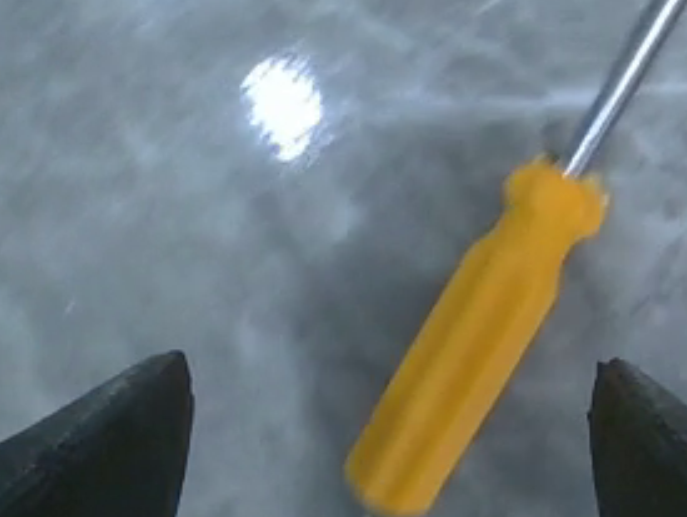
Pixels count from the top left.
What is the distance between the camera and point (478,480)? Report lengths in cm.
~19.1 cm
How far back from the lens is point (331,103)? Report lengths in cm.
~18.1 cm
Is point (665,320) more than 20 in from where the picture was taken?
no
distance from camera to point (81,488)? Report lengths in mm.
~107 mm
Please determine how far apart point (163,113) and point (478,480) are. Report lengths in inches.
~3.6 in
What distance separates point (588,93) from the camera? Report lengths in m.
~0.172 m
